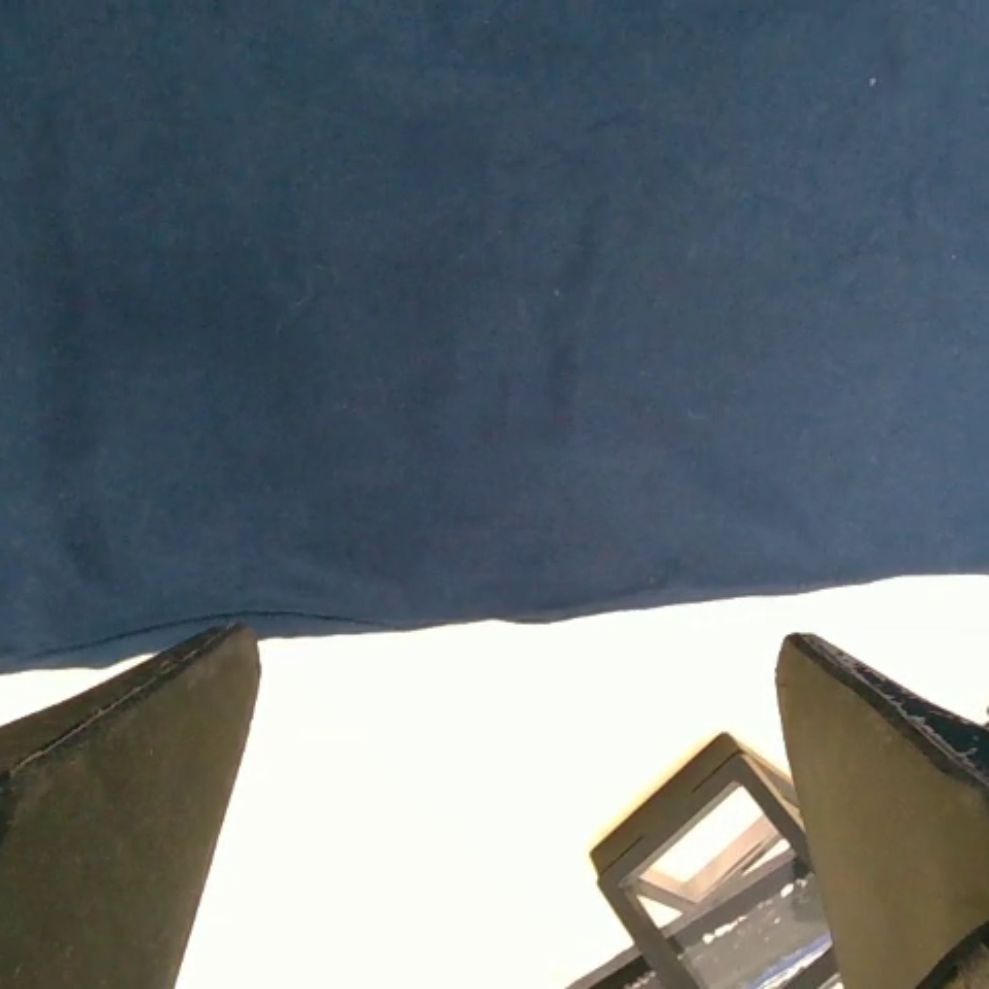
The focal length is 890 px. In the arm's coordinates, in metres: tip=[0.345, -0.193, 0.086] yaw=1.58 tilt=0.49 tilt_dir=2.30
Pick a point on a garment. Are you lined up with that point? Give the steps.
Garment: pixel (308, 318)
Going straight down, the gripper lands at: (413, 460)
Offset right in the picture ~ -0.020 m
Offset up in the picture ~ 0.036 m
Picture right, in the arm's axes = (cos(yaw), sin(yaw)) = (cos(1.58), sin(1.58)) = (-0.009, 1.000)
Picture up, in the arm's axes = (-sin(yaw), cos(yaw)) = (-1.000, -0.009)
Move = offset right * picture right + offset up * picture up = -0.020 * (-0.009, 1.000) + 0.036 * (-1.000, -0.009) = (-0.036, -0.020) m
New position = tip + move = (0.345, -0.193) + (-0.036, -0.020) = (0.309, -0.213) m
Length of the move = sqrt((-0.036)**2 + (-0.020)**2) = 0.041 m
Lined up (within 0.02 m)? 0.041 >= 0.02, so no
